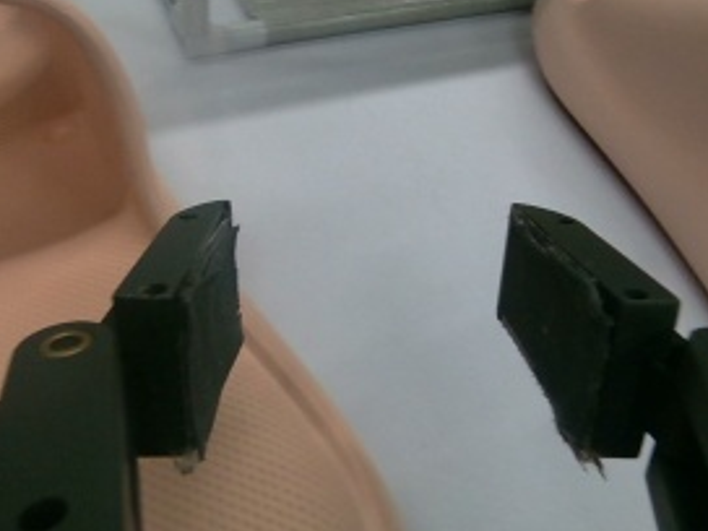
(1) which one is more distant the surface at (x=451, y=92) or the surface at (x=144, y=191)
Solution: the surface at (x=451, y=92)
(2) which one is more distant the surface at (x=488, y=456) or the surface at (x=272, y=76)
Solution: the surface at (x=272, y=76)
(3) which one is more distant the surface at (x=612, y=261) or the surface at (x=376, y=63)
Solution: the surface at (x=376, y=63)
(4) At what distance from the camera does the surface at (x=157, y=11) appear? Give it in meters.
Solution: Looks like 0.253 metres.
